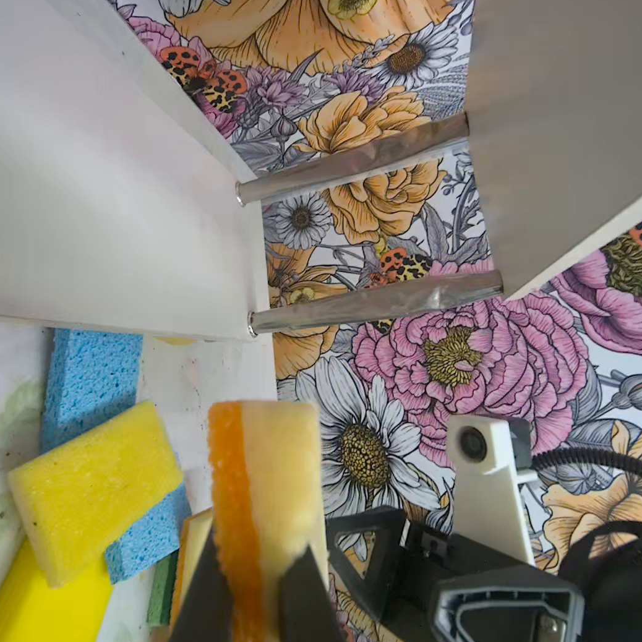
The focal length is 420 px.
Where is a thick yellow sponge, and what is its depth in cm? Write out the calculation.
Position in the image: (83, 492)
Edges: (27, 533), (174, 456)
Apparent size = √((174 - 27)² + (533 - 456)²) = 166 px
Real size ≈ 11.2 cm
Depth = focal length · real size / apparent size = 420 · 11.2 / 166 = 28.3 cm
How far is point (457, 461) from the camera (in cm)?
27.6
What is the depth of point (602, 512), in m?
0.62
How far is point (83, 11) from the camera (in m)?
0.41
